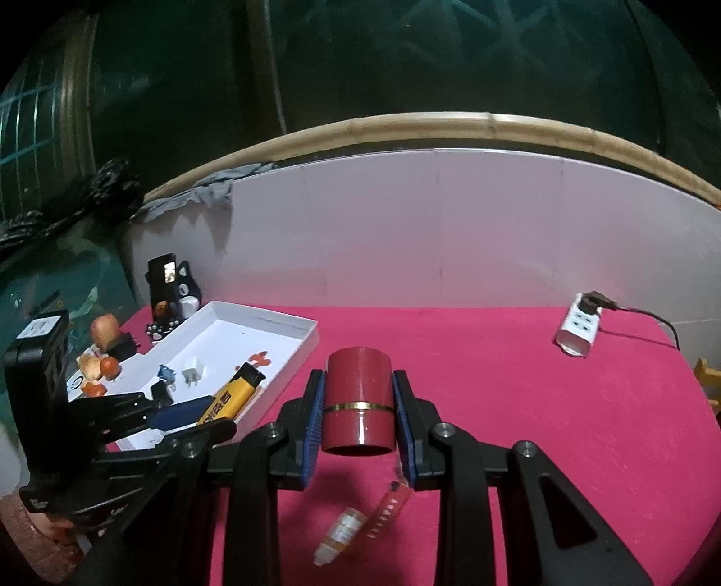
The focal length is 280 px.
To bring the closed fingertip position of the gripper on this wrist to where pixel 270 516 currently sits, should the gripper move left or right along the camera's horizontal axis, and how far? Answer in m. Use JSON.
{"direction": "left", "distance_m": 0.020}

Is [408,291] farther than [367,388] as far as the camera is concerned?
Yes

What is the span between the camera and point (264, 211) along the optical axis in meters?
0.429

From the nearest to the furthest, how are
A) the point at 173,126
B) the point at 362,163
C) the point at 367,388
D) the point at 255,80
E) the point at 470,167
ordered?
the point at 367,388
the point at 470,167
the point at 362,163
the point at 255,80
the point at 173,126

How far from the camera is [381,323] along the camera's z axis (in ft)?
1.412

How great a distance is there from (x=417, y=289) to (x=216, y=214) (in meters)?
0.389

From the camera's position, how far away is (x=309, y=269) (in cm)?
46.9

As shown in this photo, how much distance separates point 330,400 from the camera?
102 mm

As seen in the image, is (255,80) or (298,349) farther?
(255,80)

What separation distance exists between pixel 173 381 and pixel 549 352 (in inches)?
21.86

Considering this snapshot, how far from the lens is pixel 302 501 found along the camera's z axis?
8.13 inches

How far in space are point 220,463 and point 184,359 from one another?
0.433 metres

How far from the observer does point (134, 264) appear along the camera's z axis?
578 millimetres

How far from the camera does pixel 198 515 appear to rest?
0.045m

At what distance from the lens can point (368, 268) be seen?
0.442 metres

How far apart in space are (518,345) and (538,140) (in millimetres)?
317

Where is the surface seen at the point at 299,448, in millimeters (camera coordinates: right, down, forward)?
(-17, 41, 70)

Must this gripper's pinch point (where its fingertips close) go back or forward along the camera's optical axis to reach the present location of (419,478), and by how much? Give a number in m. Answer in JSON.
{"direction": "back", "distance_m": 0.068}

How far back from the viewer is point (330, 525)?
0.603ft

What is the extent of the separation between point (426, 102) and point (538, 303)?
0.438m

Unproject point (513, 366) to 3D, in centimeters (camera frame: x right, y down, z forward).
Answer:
(19.8, 7.9, 30.6)

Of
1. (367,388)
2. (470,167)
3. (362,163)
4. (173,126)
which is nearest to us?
(367,388)

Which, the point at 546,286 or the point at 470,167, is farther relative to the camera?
the point at 546,286

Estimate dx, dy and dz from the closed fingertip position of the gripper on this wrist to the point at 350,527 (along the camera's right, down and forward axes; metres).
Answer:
(-0.007, 0.144, 0.041)

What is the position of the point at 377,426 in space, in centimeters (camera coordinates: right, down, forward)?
(0.7, 4.4, 9.2)

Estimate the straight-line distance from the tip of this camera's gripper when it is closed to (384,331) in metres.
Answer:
0.288

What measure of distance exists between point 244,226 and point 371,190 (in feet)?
0.775
